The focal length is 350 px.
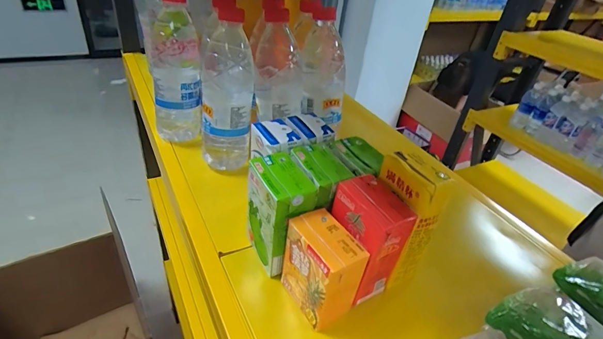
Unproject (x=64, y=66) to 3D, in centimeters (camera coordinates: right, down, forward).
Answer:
(-157.1, -68.4, 232.7)

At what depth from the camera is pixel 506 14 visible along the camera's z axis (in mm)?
1611

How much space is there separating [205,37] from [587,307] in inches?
20.40

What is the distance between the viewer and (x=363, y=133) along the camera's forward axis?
65.6 cm

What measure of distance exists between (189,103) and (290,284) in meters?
0.309

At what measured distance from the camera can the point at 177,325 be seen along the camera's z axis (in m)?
1.460

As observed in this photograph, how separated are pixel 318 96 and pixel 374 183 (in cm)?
21.7

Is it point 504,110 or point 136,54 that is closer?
point 136,54

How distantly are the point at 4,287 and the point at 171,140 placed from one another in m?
1.142

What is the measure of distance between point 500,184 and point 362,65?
126.5 cm

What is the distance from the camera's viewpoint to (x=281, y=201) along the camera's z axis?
30.1 centimetres

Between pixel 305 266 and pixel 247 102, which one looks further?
pixel 247 102

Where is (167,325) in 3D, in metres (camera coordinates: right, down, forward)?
(-0.556, 0.644, 1.450)

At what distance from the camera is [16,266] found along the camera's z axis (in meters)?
1.143

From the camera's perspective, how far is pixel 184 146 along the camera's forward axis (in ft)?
1.757

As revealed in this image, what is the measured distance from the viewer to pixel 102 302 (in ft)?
4.659

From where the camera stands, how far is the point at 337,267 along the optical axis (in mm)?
271

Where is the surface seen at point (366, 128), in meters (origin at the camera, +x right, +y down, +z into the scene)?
(0.120, -0.076, 0.652)

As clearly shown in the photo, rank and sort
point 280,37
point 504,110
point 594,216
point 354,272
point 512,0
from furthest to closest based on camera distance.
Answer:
1. point 504,110
2. point 512,0
3. point 594,216
4. point 280,37
5. point 354,272

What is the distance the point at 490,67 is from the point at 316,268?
175.7 centimetres

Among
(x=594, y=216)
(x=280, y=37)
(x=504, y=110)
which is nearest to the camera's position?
(x=280, y=37)

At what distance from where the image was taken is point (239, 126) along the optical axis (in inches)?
18.20

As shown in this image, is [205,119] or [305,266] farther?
[205,119]
